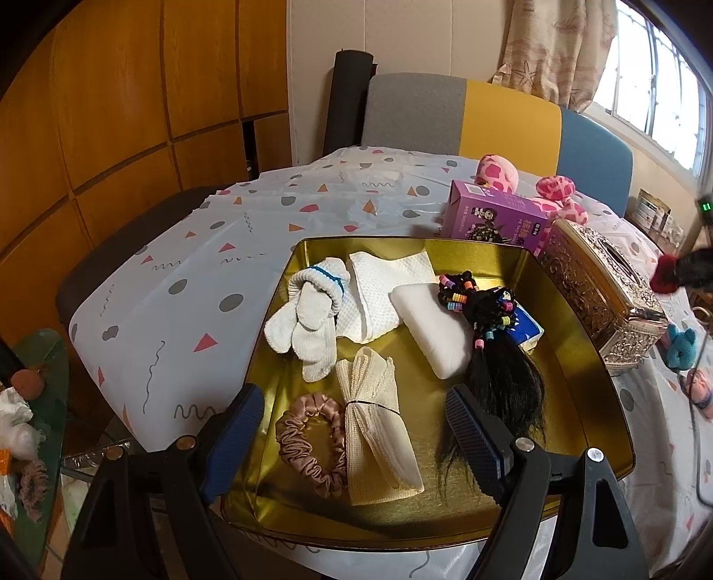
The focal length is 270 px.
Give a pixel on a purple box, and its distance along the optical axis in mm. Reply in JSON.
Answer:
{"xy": [495, 219], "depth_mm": 268}

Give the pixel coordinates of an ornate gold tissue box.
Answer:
(602,290)

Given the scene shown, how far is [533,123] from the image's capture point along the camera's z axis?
645 mm

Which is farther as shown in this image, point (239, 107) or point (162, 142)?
point (239, 107)

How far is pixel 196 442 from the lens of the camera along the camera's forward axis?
0.067m

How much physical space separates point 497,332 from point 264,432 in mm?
201

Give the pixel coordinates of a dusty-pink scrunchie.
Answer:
[308, 442]

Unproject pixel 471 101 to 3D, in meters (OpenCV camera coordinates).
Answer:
(0.422, -0.753, 0.701)

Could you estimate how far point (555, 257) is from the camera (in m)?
0.255

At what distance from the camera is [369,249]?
299 mm

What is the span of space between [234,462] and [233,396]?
0.487 feet

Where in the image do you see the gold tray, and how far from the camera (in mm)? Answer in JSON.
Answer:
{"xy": [285, 286], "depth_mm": 244}

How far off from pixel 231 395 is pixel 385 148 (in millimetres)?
930

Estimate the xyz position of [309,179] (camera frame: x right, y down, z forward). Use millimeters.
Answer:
(-104, -306, 578)

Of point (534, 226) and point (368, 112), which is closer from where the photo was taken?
point (534, 226)

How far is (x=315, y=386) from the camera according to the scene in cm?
21.4

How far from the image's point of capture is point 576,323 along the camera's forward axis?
19.6 centimetres

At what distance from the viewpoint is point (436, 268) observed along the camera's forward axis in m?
0.313

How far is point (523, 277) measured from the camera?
294 mm

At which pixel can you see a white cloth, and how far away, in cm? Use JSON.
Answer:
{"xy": [383, 290], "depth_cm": 26.1}

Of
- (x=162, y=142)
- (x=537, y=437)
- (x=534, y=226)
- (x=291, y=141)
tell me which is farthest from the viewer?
(x=291, y=141)

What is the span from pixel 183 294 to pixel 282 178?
44.0 cm

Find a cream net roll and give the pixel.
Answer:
(374, 428)
